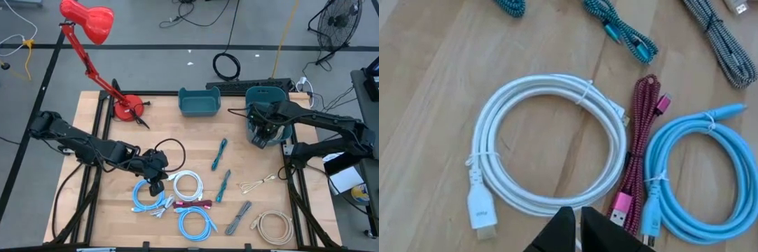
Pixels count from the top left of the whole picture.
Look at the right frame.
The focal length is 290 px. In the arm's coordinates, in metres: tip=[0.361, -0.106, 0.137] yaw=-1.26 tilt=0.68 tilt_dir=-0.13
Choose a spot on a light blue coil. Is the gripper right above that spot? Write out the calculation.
Light blue coil: pixel (706, 176)
Going straight down, the gripper lands at: (506, 230)
Offset right in the picture ≈ 0.207 m
Offset up in the picture ≈ 0.057 m
Picture right, in the arm's axes = (cos(yaw), sin(yaw)) = (cos(-1.26), sin(-1.26)) = (0.306, -0.952)
Picture up, in the arm's axes = (-sin(yaw), cos(yaw)) = (0.952, 0.306)
Move = offset right × picture right + offset up × picture up = 0.207 × (0.306, -0.952) + 0.057 × (0.952, 0.306) = (0.118, -0.180) m
Target = tip + move = (0.361, -0.106) + (0.118, -0.180) = (0.479, -0.286) m
Length of the move = √(0.118² + (-0.180)²) = 0.215 m
Lined up (within 0.02 m)? 0.215 ≥ 0.02, so no
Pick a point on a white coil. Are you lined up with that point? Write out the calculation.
White coil: pixel (542, 144)
Going straight down, the gripper lands at: (506, 230)
Offset right in the picture ≈ 0.029 m
Offset up in the picture ≈ 0.077 m
Picture right, in the arm's axes = (cos(yaw), sin(yaw)) = (cos(-1.26), sin(-1.26)) = (0.306, -0.952)
Picture up, in the arm's axes = (-sin(yaw), cos(yaw)) = (0.952, 0.306)
Move = offset right × picture right + offset up × picture up = 0.029 × (0.306, -0.952) + 0.077 × (0.952, 0.306) = (0.082, -0.004) m
Target = tip + move = (0.361, -0.106) + (0.082, -0.004) = (0.443, -0.110) m
Length of the move = √(0.082² + (-0.004)²) = 0.082 m
Lined up (within 0.02 m)? 0.082 ≥ 0.02, so no
